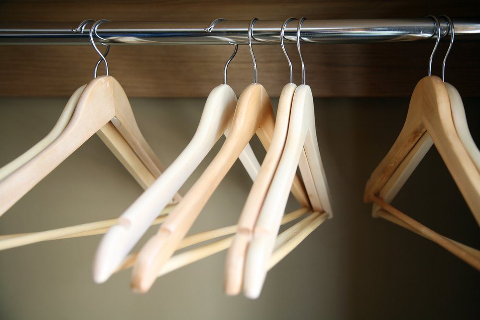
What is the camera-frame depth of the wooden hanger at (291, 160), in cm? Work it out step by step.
Opposite edges: (303, 17), (243, 287)
Actual size across the view ~ 27.0 cm
Apparent size = sqrt((303 - 243)**2 + (287 - 17)**2) = 277 px
Focal length ~ 360 px
Depth = focal length * actual size / apparent size = 360 * 27.0 / 277 = 35.1 cm
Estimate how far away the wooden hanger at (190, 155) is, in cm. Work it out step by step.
Opposite edges: (232, 89), (96, 283)
Actual size across the view ~ 23.0 cm
Apparent size = sqrt((232 - 96)**2 + (283 - 89)**2) = 237 px
Depth = focal length * actual size / apparent size = 360 * 23.0 / 237 = 34.9 cm
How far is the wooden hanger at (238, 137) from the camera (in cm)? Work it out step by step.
Opposite edges: (254, 25), (131, 280)
Actual size across the view ~ 27.5 cm
Apparent size = sqrt((254 - 131)**2 + (280 - 25)**2) = 283 px
Depth = focal length * actual size / apparent size = 360 * 27.5 / 283 = 35.0 cm
